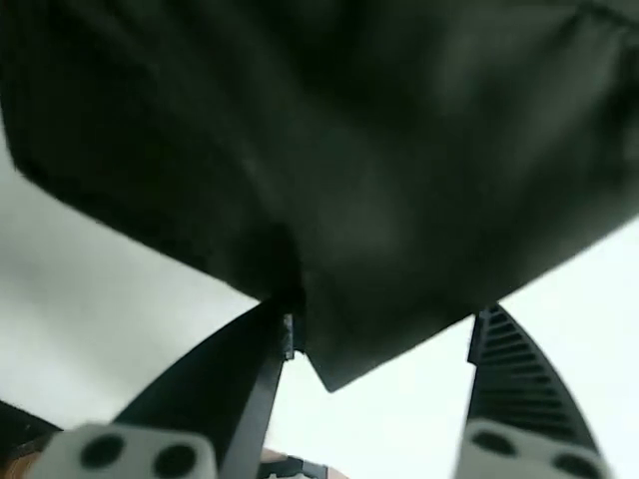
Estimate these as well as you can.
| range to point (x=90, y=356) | 6.6 in |
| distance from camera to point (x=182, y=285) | 5.4 in |
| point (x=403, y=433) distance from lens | 7.0 in |
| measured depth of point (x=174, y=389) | 3.6 in |
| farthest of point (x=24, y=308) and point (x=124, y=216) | point (x=24, y=308) |
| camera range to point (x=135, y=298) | 5.6 in |
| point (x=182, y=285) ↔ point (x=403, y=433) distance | 4.1 in |
